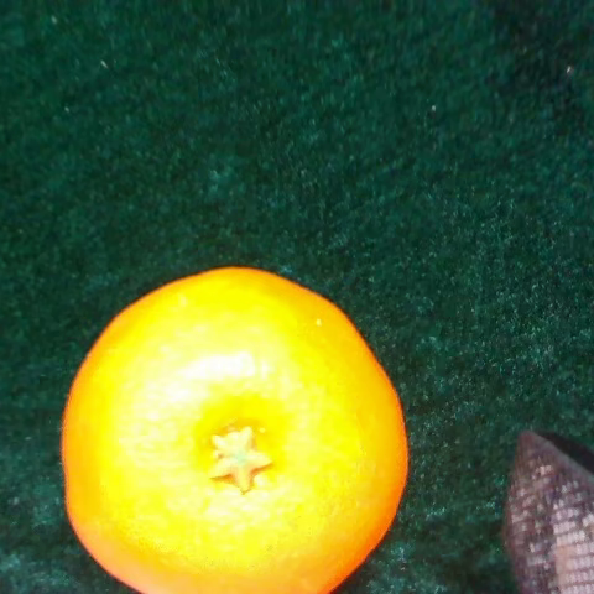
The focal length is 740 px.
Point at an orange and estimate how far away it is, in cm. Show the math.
Pixel: (235, 442)
Endpoints: (63, 430), (405, 430)
Size in the image = 405 − 63 = 342 px
Real size ≈ 7.2 cm
Distance = focal length × real size ÷ size in the image = 740 × 7.2 ÷ 342 = 15.6 cm
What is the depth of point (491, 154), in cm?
19.8
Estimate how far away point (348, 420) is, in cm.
14.7
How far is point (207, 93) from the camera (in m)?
0.203
